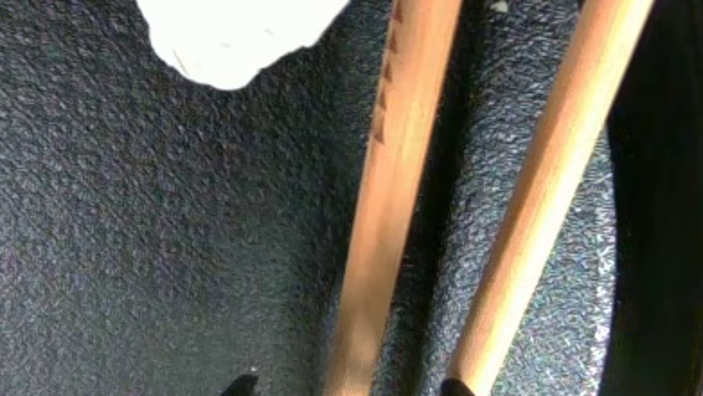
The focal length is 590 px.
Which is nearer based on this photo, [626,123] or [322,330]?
[626,123]

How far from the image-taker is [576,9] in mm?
91

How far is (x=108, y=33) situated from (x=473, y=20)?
0.060 m

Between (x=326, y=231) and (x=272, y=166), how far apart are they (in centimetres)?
1.6

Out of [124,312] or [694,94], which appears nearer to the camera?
[694,94]

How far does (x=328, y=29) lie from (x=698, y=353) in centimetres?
8.3

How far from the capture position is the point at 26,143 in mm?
104

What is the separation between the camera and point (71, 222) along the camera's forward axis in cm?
11.1

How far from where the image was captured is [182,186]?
4.25 inches

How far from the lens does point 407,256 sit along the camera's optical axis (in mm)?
113

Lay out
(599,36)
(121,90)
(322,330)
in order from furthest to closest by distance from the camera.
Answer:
(322,330) > (121,90) > (599,36)

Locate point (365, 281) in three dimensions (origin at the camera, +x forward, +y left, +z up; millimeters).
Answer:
(96, -2, -14)

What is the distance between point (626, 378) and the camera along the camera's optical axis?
115 millimetres

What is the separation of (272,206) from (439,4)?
0.165 ft

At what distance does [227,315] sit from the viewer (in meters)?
0.120

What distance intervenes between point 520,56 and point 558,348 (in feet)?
0.198

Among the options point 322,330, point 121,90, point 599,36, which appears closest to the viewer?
point 599,36

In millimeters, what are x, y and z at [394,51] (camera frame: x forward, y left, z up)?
(81, -6, 21)

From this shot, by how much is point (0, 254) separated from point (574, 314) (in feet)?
0.374

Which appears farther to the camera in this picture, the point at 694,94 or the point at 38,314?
the point at 38,314

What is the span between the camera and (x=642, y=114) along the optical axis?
0.303ft

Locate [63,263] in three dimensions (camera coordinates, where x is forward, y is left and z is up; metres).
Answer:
(0.115, 0.057, -0.013)

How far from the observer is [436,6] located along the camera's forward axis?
3.02 inches
